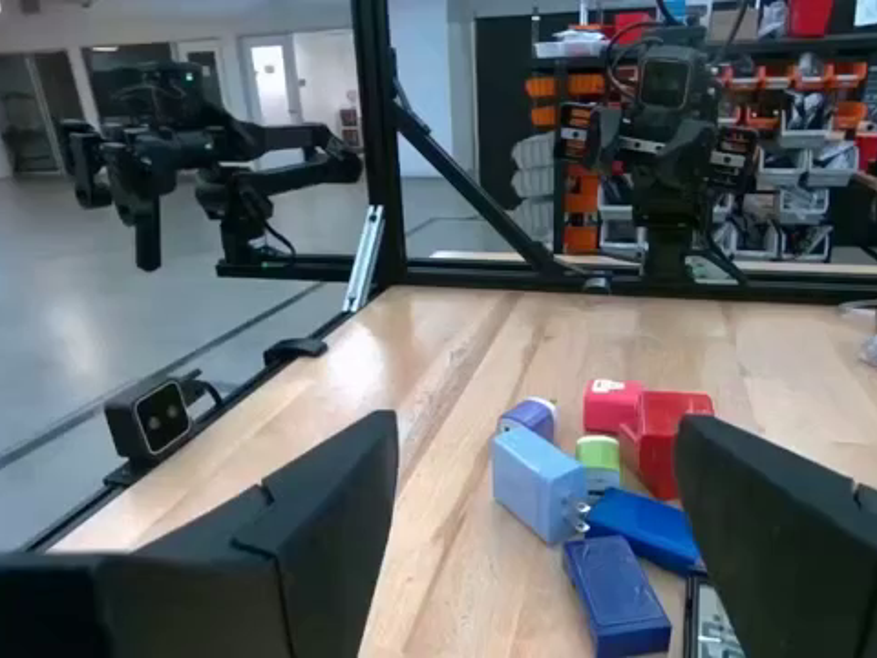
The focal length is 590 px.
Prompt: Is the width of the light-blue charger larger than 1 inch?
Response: yes

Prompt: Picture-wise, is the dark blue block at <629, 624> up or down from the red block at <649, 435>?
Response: down

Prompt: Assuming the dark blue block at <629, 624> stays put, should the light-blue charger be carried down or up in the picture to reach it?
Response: down

